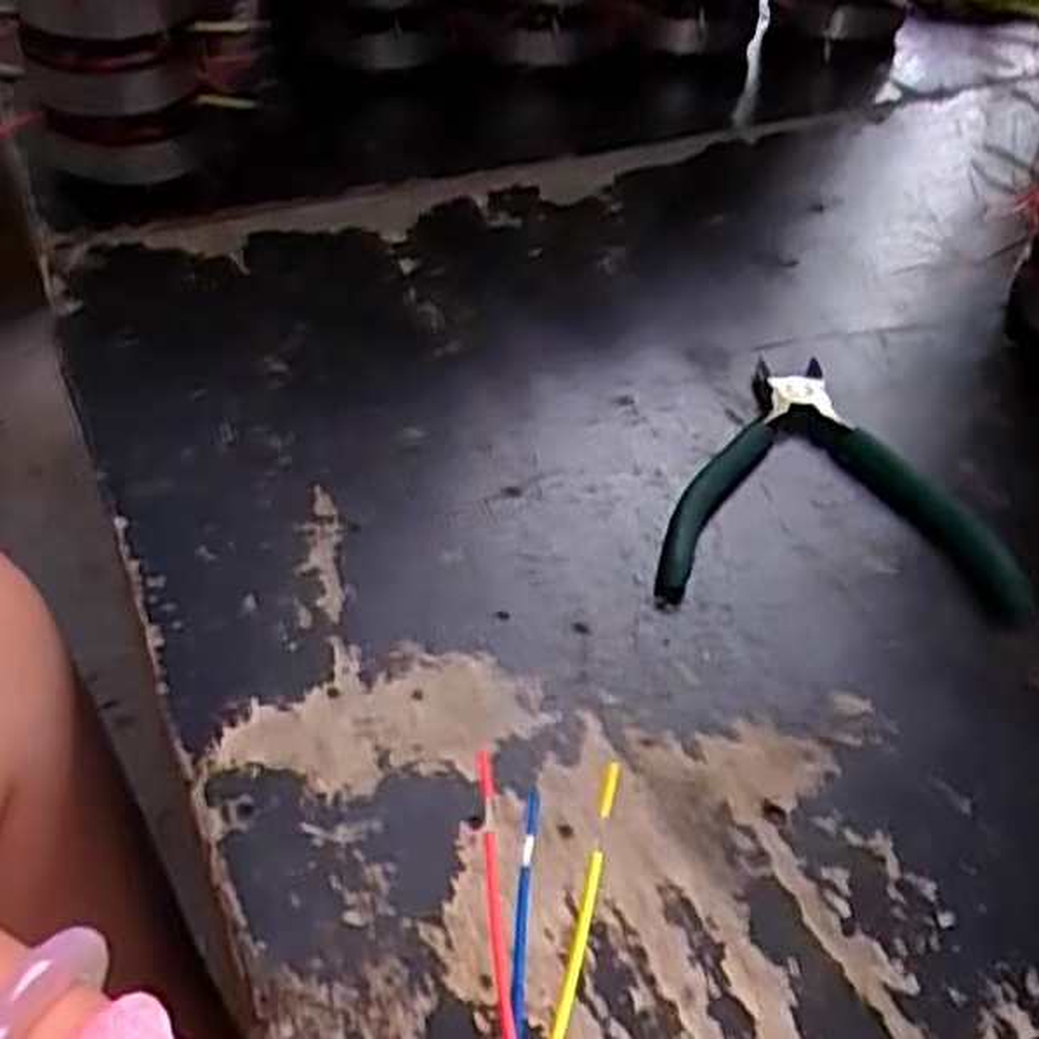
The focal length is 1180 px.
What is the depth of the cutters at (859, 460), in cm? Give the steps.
Opposite edges: (654, 584), (1032, 586)
True size ≈ 15.1 cm
Apparent size = √((1032 - 654)² + (586 - 584)²) = 378 px
Distance from the camera = focal length · true size / apparent size = 1180 · 15.1 / 378 = 47.1 cm
